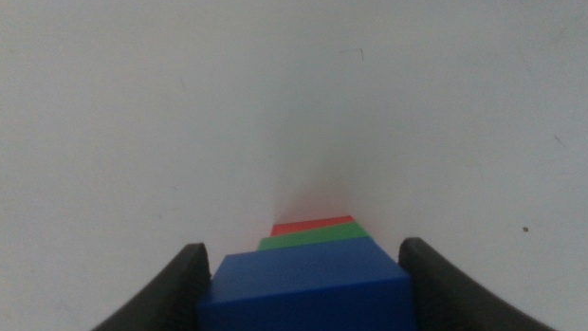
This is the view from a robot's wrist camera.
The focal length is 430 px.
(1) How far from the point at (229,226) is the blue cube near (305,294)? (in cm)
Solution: about 16.4 cm
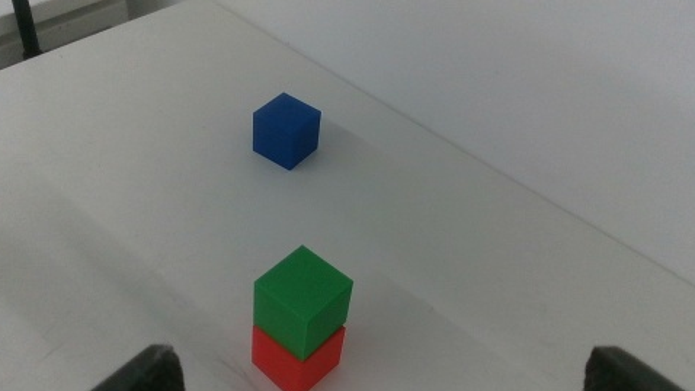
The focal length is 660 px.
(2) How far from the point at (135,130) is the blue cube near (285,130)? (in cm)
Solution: about 17.5 cm
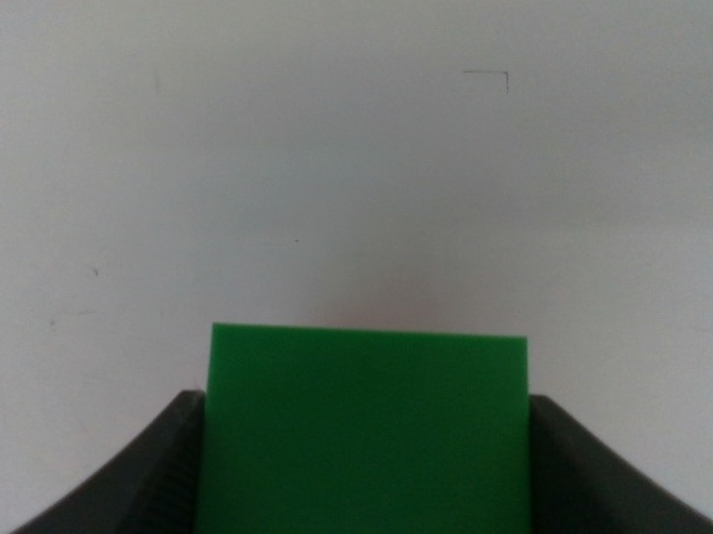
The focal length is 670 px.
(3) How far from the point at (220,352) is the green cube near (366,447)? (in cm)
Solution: about 2.8 cm
